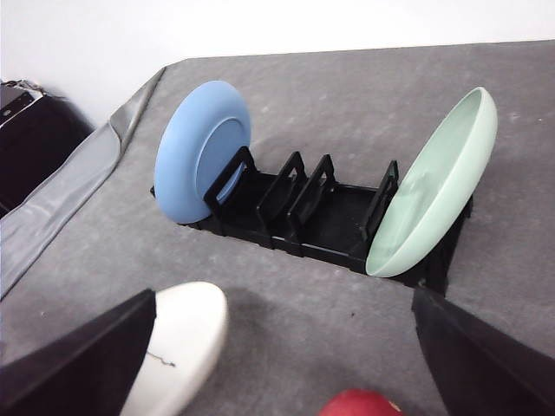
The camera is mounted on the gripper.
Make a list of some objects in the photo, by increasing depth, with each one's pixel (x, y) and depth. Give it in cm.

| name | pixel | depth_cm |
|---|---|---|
| light green plate | [450, 165] | 39.2 |
| blue plate | [212, 122] | 46.9 |
| black dish rack | [317, 216] | 51.9 |

